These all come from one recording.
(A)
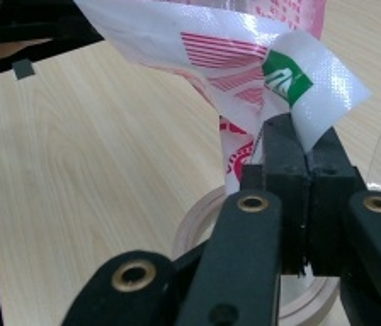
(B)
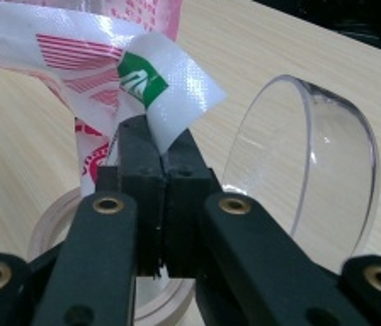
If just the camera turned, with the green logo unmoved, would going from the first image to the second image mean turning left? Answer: no
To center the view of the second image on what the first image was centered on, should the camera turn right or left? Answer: left
